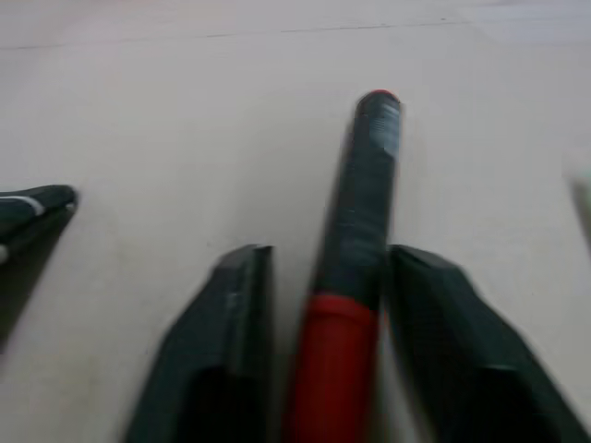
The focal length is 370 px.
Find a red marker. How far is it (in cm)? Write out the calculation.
Position in the image: (355, 258)
Opposite edges: (316, 263), (382, 272)
Size in pixels = sqrt((382 - 316)**2 + (272 - 263)**2) = 67 px
Actual size ~ 1.6 cm
Distance = focal length * actual size / size in pixels = 370 * 1.6 / 67 = 8.8 cm
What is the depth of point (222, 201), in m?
0.12
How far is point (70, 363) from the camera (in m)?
0.09
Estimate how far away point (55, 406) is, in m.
0.08
